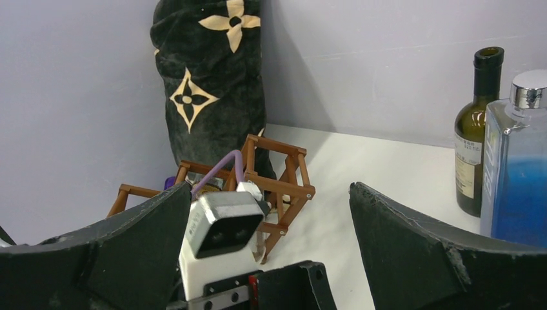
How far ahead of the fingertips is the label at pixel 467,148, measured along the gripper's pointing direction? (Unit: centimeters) Looks like 18.6 cm.
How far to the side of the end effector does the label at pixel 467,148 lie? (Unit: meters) It's 0.291 m to the right.
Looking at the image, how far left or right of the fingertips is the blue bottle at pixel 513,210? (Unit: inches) From here, 11.1 in to the right.
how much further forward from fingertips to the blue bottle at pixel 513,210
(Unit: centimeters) Around 7.3 cm forward.
